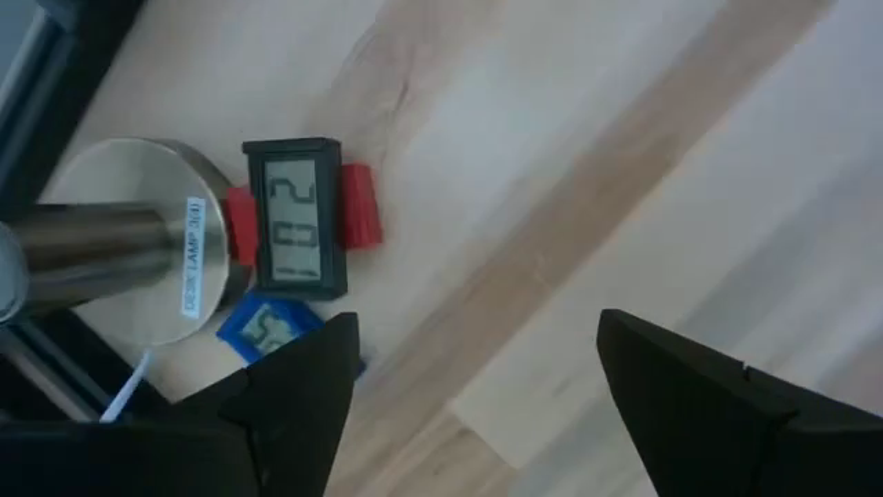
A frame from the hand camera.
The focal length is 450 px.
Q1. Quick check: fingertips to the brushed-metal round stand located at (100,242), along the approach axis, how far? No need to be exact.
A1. That'd be 73 mm.

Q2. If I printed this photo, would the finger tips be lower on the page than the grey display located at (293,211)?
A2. Yes.

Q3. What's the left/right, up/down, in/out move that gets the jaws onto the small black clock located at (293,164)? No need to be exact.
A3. That's 68 mm to the left, 29 mm up and 74 mm forward.

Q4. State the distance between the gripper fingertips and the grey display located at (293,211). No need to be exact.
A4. Around 99 mm to the grey display located at (293,211).

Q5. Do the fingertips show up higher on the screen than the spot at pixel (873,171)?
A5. No.

